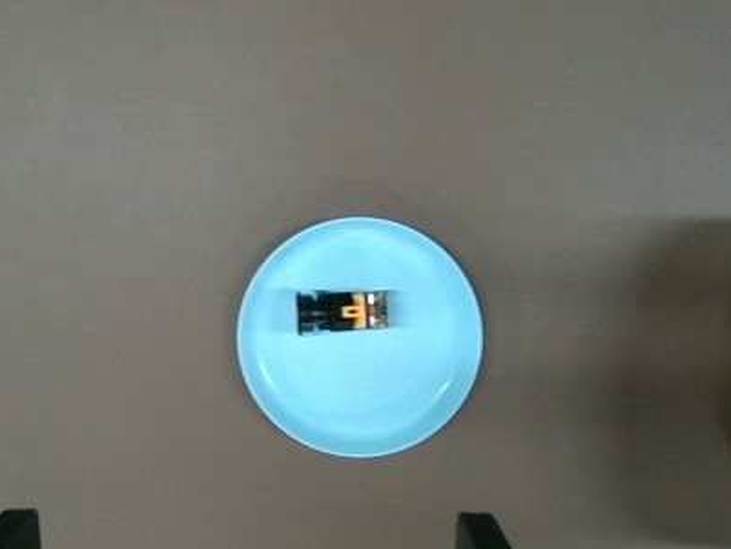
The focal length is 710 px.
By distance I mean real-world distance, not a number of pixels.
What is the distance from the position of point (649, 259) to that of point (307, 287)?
0.264m

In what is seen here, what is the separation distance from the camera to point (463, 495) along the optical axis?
0.578 m

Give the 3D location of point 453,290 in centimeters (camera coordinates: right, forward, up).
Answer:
(6.5, 54.9, -1.3)

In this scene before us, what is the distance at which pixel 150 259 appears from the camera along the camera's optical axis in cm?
55.0

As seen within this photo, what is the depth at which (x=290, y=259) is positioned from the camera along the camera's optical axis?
54.6 centimetres

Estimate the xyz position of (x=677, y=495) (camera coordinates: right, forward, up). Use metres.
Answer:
(0.246, 0.584, -0.176)

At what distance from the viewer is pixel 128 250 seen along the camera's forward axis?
1.798 ft

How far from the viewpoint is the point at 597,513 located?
58.4cm

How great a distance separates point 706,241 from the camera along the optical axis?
0.567 meters

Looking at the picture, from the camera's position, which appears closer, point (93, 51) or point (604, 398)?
point (93, 51)

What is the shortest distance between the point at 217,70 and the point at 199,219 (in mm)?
116

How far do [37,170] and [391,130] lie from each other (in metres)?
0.281

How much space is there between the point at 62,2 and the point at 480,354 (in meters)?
0.422

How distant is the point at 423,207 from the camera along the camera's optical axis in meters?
0.555

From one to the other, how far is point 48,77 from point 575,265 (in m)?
0.436

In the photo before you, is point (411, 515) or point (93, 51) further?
point (411, 515)

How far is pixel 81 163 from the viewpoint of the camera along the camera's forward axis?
0.540 metres

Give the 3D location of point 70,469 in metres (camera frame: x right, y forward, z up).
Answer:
(-0.246, 0.563, -0.163)

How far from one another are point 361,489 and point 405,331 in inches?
5.38

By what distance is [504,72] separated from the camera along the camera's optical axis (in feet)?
1.799
